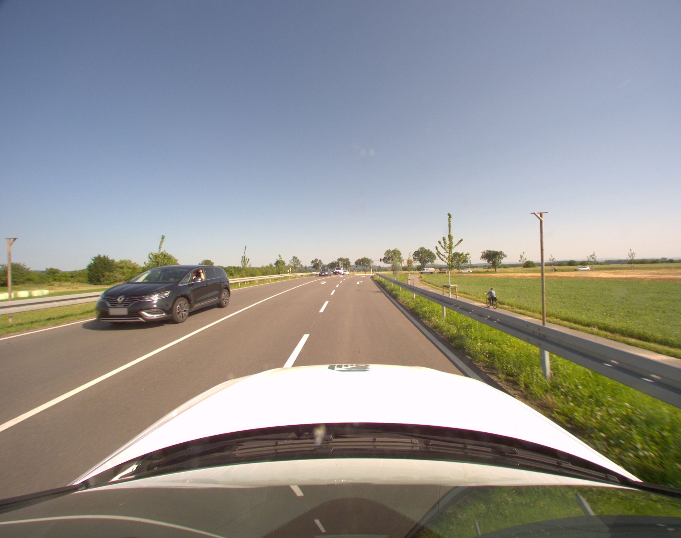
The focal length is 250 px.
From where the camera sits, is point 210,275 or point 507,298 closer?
point 210,275

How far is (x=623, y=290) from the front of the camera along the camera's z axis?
27.7 metres

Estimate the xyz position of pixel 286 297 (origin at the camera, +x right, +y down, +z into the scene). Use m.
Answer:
(-3.13, 1.57, 13.55)

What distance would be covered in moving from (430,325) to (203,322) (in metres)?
6.39

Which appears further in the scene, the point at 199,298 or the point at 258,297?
the point at 258,297

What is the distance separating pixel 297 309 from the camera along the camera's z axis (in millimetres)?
9563

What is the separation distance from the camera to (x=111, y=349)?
193 inches

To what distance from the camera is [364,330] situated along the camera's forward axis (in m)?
6.25

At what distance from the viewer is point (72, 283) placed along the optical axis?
70.8 m

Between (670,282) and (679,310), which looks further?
(670,282)

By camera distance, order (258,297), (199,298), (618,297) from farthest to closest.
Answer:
(618,297) → (258,297) → (199,298)

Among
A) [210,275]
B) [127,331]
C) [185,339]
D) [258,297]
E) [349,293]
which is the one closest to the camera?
[185,339]

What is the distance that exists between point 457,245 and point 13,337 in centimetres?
1577

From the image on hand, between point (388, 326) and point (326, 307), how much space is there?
3.73 meters

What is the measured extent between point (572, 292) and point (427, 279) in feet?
103

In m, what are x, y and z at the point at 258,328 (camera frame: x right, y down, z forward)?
(-2.22, 1.55, 6.55)

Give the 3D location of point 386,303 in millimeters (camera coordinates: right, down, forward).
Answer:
(1791, 1541, 11126)

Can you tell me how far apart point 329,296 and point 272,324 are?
271 inches

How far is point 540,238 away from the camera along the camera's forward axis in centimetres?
743

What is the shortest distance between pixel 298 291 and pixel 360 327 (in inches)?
440

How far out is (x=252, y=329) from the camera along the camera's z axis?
6477 mm

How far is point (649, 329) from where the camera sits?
11.8 meters

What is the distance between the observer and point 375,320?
24.6ft
